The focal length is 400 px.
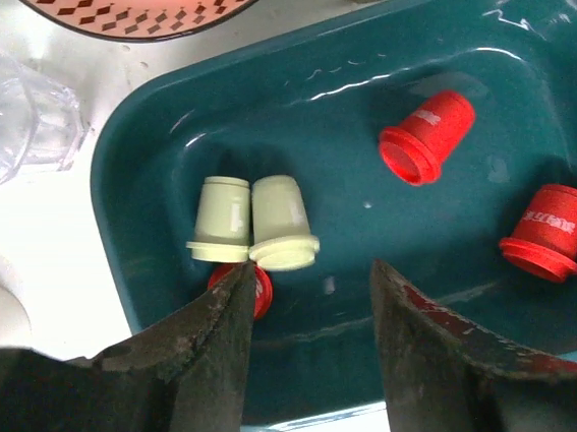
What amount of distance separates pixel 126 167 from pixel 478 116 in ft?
0.608

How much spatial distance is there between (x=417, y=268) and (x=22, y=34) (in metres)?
0.269

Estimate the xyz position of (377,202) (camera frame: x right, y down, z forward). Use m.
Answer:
(0.050, -0.008, 0.225)

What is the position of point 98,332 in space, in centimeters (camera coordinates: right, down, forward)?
(-12.0, 7.3, 24.9)

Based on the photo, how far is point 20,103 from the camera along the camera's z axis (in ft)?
0.579

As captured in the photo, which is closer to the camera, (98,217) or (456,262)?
(98,217)

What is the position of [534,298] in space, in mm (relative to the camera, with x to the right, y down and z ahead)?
(131, 44, 211)

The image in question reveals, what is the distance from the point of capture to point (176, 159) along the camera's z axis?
226 mm

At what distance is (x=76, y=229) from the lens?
24.3 cm

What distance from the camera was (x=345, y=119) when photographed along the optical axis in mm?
221

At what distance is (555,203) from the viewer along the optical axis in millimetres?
197

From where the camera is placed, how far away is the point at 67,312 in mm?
249

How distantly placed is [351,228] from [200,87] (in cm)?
11.1

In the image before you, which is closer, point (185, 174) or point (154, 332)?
point (154, 332)

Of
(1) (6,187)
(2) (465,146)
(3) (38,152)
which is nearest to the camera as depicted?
(3) (38,152)

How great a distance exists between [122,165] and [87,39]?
10.0 cm

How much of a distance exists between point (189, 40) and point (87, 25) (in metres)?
0.053

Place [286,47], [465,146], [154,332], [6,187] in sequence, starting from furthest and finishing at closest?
[6,187], [465,146], [286,47], [154,332]

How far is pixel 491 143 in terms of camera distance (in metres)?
0.217

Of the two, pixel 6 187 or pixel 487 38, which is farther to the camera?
pixel 6 187

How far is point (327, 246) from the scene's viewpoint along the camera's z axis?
0.230 m

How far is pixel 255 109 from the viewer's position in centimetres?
22.1

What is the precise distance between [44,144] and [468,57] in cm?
22.6
